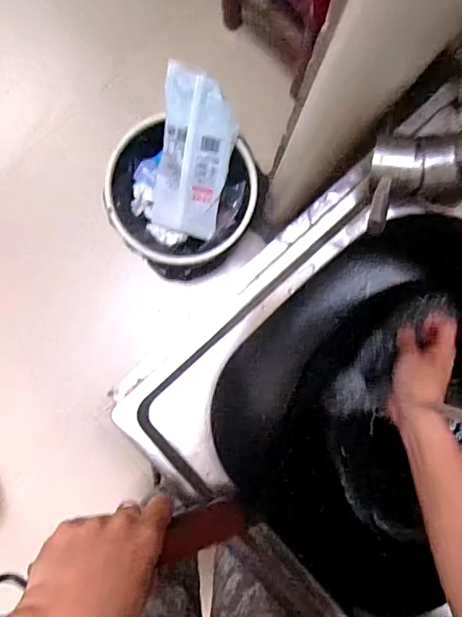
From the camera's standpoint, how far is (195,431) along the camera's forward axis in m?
0.400

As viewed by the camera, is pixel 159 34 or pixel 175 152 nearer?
pixel 175 152

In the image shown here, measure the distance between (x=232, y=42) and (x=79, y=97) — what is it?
366 millimetres

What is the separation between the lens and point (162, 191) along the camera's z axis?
84.9 centimetres

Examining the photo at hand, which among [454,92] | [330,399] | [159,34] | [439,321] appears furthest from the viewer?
[159,34]

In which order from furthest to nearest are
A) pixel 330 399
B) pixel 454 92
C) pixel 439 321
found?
pixel 330 399, pixel 439 321, pixel 454 92

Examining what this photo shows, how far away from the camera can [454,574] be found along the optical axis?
1.116 ft

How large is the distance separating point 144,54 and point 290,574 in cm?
104.4

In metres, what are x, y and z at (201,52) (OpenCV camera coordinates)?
(-0.066, -0.580, 1.060)

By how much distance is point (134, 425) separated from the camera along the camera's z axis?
0.387 metres

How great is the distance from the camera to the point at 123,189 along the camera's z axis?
2.821 ft

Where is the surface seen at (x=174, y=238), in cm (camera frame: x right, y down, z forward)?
(-11.0, -13.6, 90.4)

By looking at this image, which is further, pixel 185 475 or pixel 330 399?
pixel 330 399

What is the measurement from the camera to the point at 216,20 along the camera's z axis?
1.033 m

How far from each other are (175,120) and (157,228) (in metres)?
0.216

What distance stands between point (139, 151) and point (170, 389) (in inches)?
22.75

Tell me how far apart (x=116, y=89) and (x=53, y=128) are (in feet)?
0.545

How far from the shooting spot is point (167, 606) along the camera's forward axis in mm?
615

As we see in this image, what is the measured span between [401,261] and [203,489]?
331 millimetres

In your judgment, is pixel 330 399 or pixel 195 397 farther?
pixel 330 399

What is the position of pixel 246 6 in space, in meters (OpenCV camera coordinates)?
(0.033, -0.652, 1.008)

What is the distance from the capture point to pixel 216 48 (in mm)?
1059

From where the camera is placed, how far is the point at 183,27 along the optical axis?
1.035m
